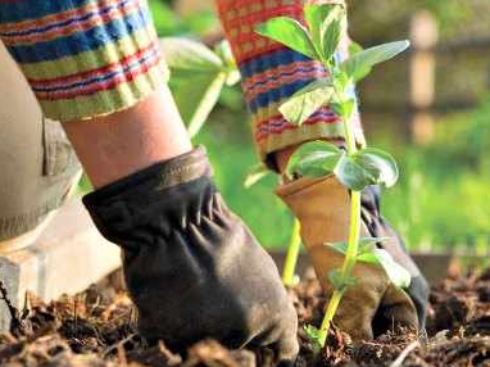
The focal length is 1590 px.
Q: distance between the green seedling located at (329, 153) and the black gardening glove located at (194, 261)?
4.1 inches

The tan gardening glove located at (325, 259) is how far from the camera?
41.7 inches

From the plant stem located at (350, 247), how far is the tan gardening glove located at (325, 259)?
3.2 inches

